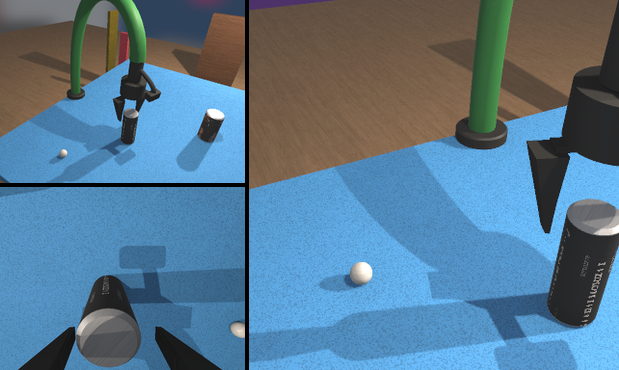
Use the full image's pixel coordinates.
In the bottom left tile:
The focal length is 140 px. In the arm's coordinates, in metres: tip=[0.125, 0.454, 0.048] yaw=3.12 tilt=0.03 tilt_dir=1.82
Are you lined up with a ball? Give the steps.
Ball: at (240, 329)
Spot straight below the gripper: (111, 293)
Error right in the picture: about 0.211 m
Error up in the picture: about -0.060 m
Picture right, in the arm's axes = (cos(yaw), sin(yaw)) = (cos(3.12), sin(3.12)) = (-1.000, 0.022)
Picture up, in the arm's axes = (-sin(yaw), cos(yaw)) = (-0.022, -1.000)
Move = error right * picture right + error up * picture up = 0.211 * (-1.000, 0.022) + (-0.060) * (-0.022, -1.000) = (-0.210, 0.065) m
Goal = tip + move = (0.125, 0.454) + (-0.210, 0.065) = (-0.085, 0.519) m
Distance to move = sqrt((-0.210)^2 + 0.065^2) = 0.220 m
Lined up (within 0.02 m)? 0.220 >= 0.02, so no
